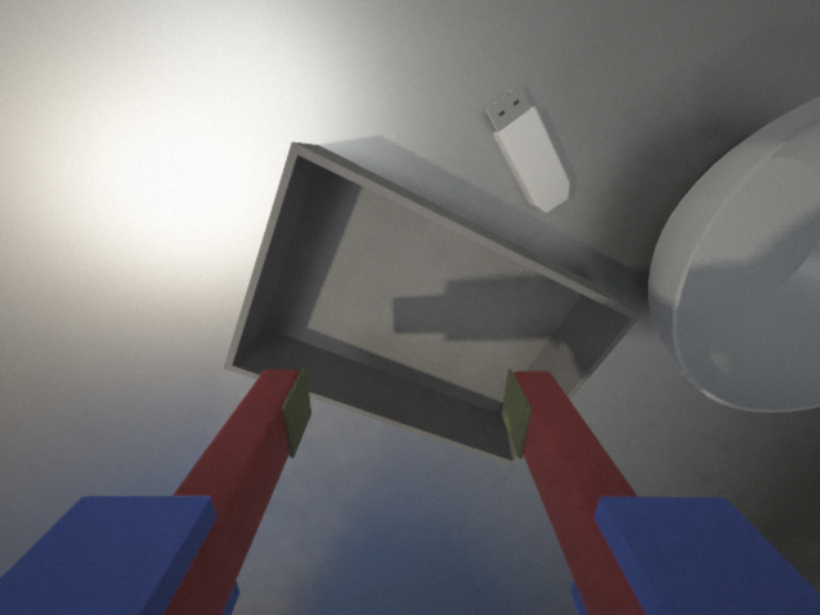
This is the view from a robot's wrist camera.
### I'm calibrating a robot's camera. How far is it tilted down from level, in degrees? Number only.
65

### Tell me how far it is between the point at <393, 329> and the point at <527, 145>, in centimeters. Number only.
10.0

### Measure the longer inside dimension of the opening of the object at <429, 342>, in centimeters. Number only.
13.7

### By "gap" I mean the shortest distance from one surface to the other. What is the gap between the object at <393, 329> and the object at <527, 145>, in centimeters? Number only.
1.7

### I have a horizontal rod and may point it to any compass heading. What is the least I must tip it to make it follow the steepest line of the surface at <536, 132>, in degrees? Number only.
0

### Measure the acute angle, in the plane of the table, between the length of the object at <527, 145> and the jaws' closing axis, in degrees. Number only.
55

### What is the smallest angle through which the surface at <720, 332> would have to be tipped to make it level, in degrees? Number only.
47

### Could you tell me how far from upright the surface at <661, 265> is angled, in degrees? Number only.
19

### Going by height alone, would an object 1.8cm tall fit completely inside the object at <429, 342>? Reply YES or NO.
YES

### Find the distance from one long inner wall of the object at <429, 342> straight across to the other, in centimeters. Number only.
8.7

